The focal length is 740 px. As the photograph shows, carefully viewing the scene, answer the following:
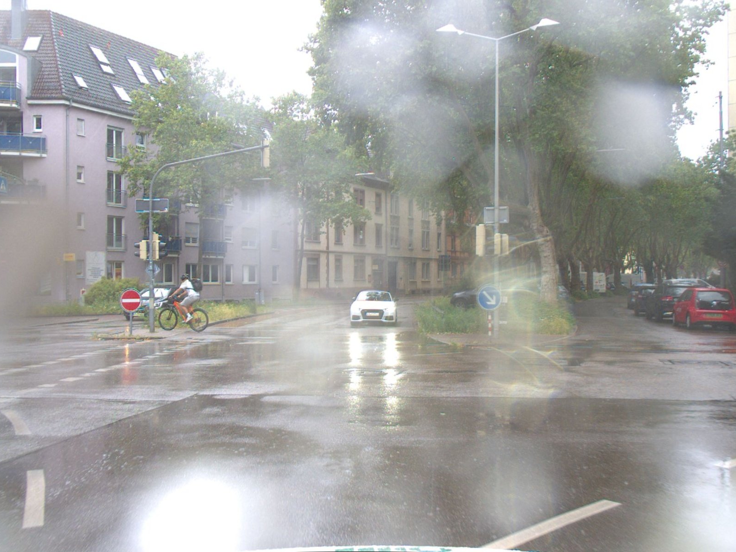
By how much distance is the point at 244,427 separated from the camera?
7576mm

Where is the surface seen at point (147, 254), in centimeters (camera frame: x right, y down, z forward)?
(-721, -67, 2413)

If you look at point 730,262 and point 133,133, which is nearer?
point 730,262

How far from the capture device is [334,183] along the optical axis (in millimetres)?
59732

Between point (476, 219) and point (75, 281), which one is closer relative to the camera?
point (476, 219)

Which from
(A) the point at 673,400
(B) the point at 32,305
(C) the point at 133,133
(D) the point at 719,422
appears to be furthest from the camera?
(C) the point at 133,133

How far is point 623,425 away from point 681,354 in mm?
9876

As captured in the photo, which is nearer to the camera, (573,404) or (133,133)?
(573,404)

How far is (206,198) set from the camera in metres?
48.3

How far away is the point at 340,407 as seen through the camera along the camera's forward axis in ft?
29.0

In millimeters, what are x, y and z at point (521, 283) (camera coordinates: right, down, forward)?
(4004, 184, 19393)

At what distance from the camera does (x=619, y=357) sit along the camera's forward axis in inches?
608

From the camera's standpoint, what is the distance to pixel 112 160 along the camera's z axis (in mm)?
47508

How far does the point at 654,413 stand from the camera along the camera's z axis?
330 inches

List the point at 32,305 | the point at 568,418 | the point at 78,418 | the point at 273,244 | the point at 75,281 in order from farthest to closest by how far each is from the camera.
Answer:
the point at 273,244 > the point at 75,281 > the point at 32,305 > the point at 78,418 > the point at 568,418

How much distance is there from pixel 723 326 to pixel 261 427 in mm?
23472

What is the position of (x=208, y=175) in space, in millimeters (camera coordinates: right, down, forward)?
(-9504, -5690, 44053)

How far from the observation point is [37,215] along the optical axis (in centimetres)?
4425

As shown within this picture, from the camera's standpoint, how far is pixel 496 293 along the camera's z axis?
19511mm

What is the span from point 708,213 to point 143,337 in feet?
91.9

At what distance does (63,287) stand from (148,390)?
26.0 meters

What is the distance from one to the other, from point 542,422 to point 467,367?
230cm

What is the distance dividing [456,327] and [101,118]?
31.9 m
